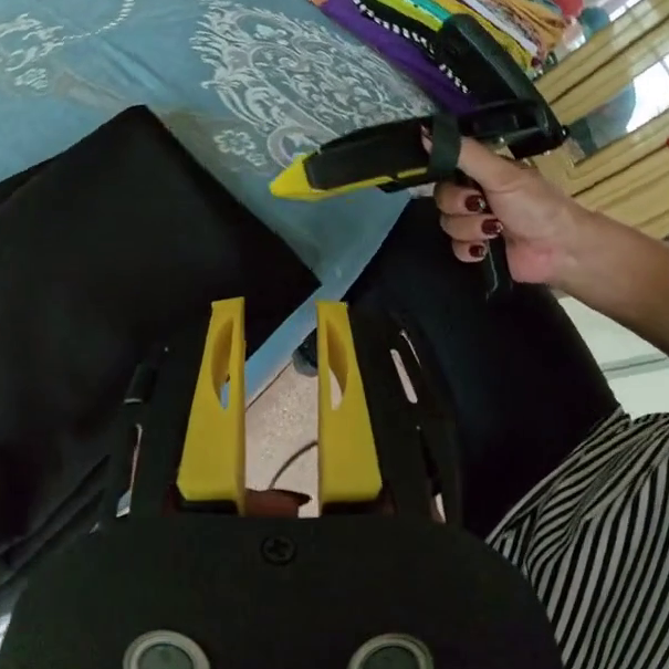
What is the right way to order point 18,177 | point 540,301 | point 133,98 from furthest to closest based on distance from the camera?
point 540,301, point 133,98, point 18,177

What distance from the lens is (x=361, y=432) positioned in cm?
7.8

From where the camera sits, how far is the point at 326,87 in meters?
0.416

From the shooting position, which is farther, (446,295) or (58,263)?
(446,295)

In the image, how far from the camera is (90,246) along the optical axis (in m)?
0.197

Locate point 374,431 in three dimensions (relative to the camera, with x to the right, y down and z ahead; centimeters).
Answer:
(1.1, 2.5, 7.9)

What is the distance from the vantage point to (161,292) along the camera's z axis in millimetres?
228

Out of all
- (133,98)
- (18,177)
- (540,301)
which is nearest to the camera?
(18,177)

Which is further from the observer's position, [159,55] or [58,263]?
[159,55]

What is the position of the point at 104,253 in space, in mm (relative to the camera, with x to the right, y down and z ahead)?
(-188, -66, 204)

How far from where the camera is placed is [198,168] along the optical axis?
0.259m

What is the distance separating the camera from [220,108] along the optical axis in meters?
0.312

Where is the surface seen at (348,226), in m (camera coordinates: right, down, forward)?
(0.021, -0.135, 0.376)

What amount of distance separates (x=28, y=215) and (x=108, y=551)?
29.1 cm

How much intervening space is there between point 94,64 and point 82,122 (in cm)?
12.9

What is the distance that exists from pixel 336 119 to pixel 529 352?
0.415m

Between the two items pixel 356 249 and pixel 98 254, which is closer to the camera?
pixel 98 254

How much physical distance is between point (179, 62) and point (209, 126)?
0.149m

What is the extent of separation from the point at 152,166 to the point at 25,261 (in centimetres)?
14.6

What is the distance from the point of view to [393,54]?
51.6cm

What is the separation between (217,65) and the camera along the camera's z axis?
32.4cm

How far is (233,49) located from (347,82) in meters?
0.209

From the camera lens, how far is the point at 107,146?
204mm
